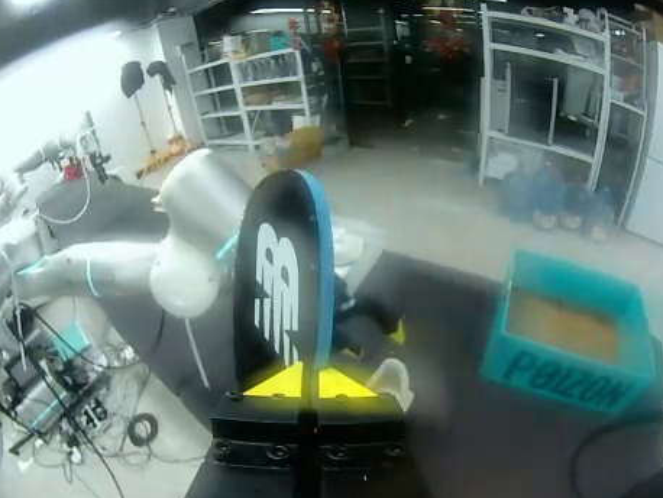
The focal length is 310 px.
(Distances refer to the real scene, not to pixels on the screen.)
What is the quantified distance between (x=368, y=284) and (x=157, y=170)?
15.587 ft

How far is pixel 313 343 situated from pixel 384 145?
13.409ft

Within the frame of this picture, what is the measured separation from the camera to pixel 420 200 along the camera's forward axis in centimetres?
267.5

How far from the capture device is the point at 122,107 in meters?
3.43

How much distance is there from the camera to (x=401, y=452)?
0.237 ft

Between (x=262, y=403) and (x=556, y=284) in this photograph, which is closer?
(x=262, y=403)

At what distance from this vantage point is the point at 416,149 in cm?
366.7

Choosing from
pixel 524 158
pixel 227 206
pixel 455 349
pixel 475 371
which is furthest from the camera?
pixel 524 158

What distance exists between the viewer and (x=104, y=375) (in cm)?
138.6

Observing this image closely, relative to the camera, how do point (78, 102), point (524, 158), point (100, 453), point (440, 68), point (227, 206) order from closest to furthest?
point (227, 206) → point (100, 453) → point (524, 158) → point (78, 102) → point (440, 68)

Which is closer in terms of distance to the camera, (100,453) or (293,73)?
(100,453)

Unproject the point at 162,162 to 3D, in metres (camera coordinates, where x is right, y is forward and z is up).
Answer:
(-2.777, 4.382, 1.445)

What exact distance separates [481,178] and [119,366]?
3.43 m

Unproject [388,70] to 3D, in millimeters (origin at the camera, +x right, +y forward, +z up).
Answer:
(966, 4329, 2912)

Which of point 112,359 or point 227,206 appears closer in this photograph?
point 227,206

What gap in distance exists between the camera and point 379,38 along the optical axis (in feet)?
13.28

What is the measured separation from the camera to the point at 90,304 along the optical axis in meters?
1.95

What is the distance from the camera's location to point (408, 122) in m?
4.64

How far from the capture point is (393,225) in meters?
2.43

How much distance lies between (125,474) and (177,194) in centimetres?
159.3

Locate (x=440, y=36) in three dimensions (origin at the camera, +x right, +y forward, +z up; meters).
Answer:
(1.425, 3.019, 2.680)

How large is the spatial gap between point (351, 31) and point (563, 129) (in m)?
3.75

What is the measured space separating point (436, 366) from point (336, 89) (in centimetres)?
375.1
